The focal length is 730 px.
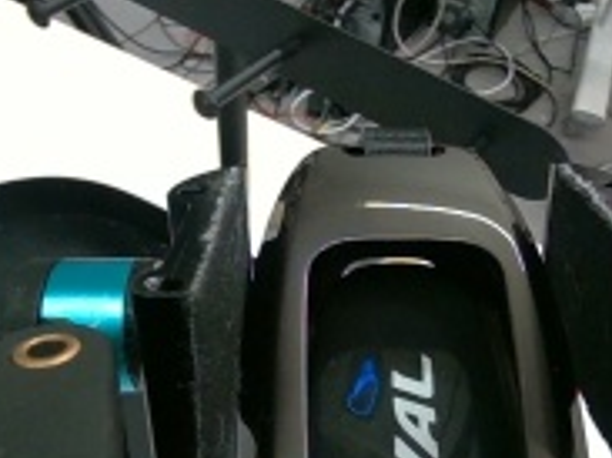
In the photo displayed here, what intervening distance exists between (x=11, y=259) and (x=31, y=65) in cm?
17.4

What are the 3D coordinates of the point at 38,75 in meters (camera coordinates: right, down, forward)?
(-0.176, -0.101, 0.493)

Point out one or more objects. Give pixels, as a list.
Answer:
- glossy black key fob (409, 416)

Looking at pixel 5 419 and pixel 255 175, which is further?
pixel 255 175

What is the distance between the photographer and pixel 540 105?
5.247 ft

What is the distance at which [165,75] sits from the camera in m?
0.501

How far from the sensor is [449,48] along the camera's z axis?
5.515 ft

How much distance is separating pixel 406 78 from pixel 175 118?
297 mm

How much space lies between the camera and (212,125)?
1.545ft

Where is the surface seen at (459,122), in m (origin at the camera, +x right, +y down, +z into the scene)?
(0.042, -0.029, 0.197)

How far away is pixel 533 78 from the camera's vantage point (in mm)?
1654

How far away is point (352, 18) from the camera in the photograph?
136.0cm

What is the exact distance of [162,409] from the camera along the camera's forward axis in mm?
78

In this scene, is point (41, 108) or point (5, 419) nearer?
point (5, 419)

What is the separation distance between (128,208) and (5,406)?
33.5cm

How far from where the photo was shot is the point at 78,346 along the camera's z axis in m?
0.074

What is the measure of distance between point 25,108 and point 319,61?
31.8 centimetres
